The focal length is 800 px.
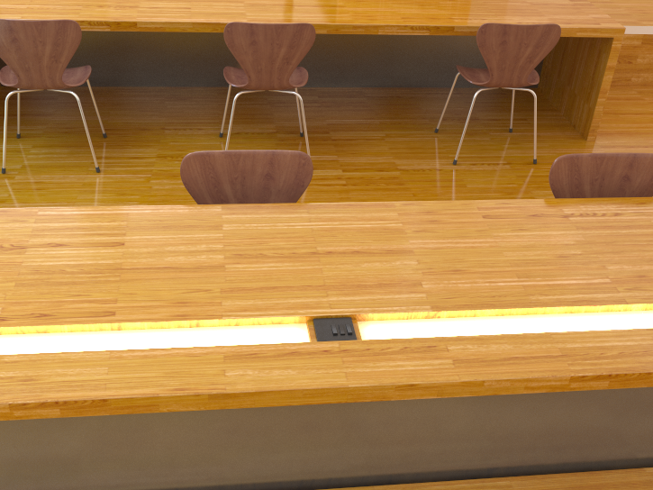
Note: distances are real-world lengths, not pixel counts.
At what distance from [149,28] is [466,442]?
2.51 meters

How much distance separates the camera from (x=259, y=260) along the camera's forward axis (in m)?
2.03

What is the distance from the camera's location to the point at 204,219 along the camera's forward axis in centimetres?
218

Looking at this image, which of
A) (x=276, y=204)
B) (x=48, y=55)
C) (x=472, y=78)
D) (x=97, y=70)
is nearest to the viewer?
(x=276, y=204)

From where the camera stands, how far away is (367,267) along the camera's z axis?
2030mm

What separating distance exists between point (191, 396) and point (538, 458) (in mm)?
844

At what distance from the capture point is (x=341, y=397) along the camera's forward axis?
1.68 m

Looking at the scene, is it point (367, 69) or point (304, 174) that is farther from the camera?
point (367, 69)

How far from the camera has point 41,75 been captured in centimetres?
336

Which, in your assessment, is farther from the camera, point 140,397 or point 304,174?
point 304,174

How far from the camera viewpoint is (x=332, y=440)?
1.76 meters

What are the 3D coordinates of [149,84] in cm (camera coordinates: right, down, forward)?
(-99, -90, 446)

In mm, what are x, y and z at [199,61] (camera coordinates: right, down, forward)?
(-706, -1018, 4432)

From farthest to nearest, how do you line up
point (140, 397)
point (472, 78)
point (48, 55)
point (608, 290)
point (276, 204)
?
1. point (472, 78)
2. point (48, 55)
3. point (276, 204)
4. point (608, 290)
5. point (140, 397)

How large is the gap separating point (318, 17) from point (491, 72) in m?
0.84

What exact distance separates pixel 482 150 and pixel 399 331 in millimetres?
2363

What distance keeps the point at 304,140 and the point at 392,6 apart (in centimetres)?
78

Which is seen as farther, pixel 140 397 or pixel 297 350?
pixel 297 350

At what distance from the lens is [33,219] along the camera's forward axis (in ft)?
6.97

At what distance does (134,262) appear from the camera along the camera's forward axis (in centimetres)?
199

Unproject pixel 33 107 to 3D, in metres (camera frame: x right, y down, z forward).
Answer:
(-1.53, -0.72, 4.15)

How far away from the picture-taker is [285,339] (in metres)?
1.81

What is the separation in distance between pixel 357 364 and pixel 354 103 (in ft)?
9.60
